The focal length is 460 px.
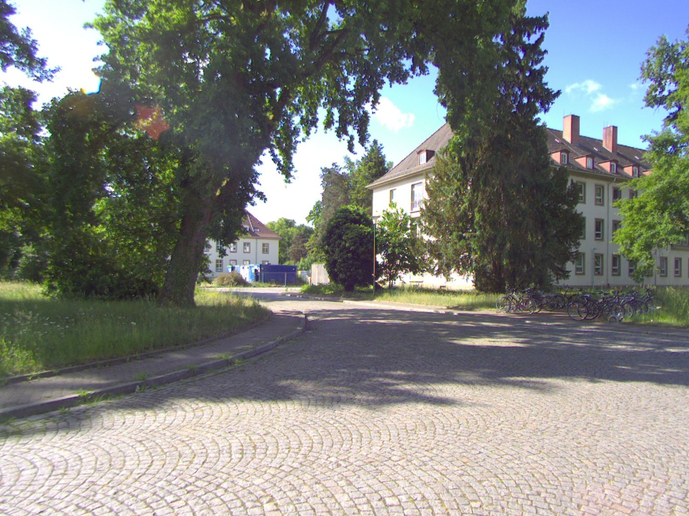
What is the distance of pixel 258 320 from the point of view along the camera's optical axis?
47.2 ft

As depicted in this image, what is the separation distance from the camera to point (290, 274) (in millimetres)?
70854

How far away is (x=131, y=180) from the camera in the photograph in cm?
1694

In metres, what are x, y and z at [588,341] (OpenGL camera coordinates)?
(5.53, -1.84, -10.70)

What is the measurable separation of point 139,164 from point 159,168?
133cm

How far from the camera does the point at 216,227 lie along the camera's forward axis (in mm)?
10780

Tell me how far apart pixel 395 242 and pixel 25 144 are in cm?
2292

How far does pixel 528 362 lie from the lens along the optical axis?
813cm

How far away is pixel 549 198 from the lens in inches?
1201

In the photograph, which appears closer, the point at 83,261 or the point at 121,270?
the point at 121,270

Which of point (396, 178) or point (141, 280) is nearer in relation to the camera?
point (141, 280)

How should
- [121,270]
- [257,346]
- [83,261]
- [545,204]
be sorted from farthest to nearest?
[545,204]
[83,261]
[121,270]
[257,346]

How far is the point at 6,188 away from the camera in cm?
2128

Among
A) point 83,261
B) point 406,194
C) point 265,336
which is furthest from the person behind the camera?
point 406,194

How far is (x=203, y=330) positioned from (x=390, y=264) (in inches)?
1129

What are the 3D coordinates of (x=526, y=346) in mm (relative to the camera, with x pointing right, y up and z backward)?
(3879, -1823, -10010)

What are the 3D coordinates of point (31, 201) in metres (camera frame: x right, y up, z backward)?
(-14.86, 2.57, -21.35)

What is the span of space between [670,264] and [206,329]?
60.2 meters

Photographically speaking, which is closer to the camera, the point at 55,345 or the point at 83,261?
the point at 55,345

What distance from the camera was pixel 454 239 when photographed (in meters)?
27.5

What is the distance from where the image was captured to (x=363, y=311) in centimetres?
1864

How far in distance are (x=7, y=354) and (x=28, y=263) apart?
118 feet

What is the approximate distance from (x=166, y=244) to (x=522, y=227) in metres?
22.1
